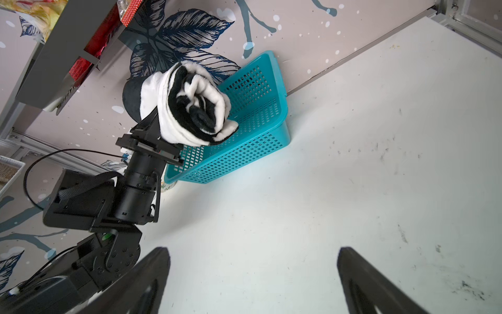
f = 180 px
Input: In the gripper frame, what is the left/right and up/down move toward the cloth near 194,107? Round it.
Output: Aligning the claw with the cloth near 194,107 in the gripper's own frame takes 0.09 meters left and 0.03 meters up.
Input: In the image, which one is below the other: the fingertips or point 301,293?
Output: In the image, point 301,293 is below the fingertips.
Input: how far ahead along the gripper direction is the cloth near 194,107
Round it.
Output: Along the tool axis, the cloth near 194,107 sits beyond the tool tip by 0.20 meters.
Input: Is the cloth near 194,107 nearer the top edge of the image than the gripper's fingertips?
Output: Yes.
